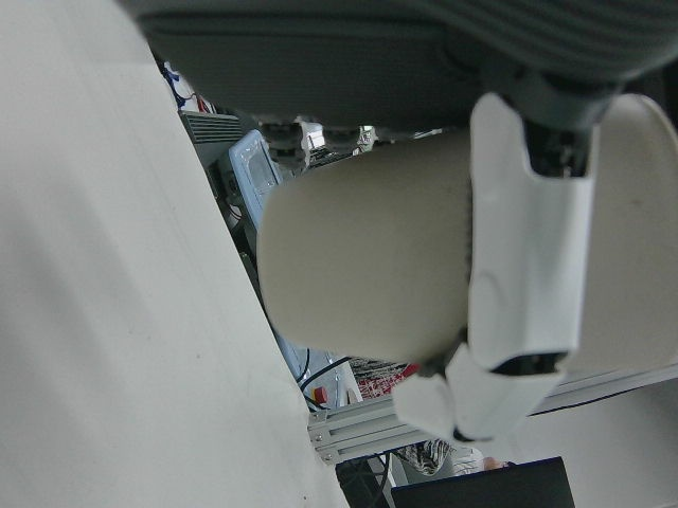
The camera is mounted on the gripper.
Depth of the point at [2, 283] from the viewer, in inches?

approximately 9.6 inches

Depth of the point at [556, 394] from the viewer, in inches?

approximately 22.2 inches

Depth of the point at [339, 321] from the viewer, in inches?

approximately 4.4 inches

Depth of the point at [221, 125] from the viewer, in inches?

approximately 28.4 inches

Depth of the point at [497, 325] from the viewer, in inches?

approximately 3.1 inches

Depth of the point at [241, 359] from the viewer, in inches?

approximately 19.4 inches

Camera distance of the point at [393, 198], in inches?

approximately 4.1 inches

